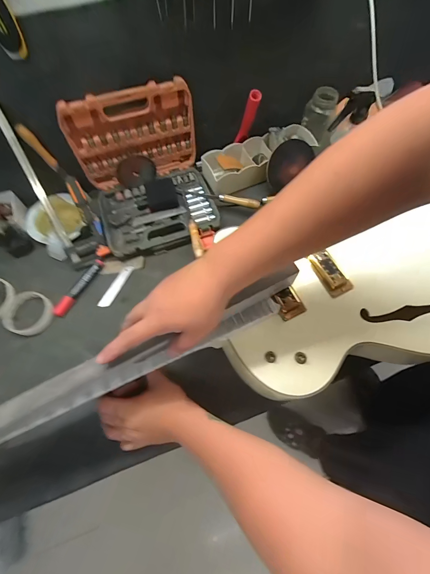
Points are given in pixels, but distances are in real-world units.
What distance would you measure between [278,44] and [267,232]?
0.482m

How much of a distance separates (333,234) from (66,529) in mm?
1422

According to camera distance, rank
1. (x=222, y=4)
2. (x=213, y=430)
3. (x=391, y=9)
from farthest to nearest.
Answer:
(x=391, y=9)
(x=222, y=4)
(x=213, y=430)

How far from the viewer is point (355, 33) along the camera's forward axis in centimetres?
53.8

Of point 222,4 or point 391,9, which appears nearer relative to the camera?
point 222,4

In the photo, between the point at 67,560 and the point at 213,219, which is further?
the point at 67,560

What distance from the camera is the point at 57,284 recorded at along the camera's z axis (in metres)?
0.563

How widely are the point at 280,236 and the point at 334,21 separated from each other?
50.4cm

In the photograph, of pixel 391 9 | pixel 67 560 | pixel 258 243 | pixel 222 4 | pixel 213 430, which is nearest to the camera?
pixel 258 243

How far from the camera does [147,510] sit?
122.0 cm

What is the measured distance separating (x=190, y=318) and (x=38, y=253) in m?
0.444

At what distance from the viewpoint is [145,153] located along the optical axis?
2.036 ft

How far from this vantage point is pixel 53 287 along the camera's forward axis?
56.1cm

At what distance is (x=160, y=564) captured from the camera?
1126 mm

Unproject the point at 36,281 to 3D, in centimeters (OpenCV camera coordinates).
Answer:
(-36.2, -1.2, 56.2)

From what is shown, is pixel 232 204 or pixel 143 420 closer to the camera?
pixel 143 420

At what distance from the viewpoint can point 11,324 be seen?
0.534 meters

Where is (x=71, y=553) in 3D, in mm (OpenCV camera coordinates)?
(-534, 994, 1031)

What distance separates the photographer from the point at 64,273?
0.570 meters

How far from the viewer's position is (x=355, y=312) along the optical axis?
17.82 inches

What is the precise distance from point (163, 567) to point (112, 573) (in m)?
0.200

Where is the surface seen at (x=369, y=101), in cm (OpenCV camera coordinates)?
(27.4, -32.8, 48.9)

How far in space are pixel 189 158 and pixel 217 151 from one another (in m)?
0.071
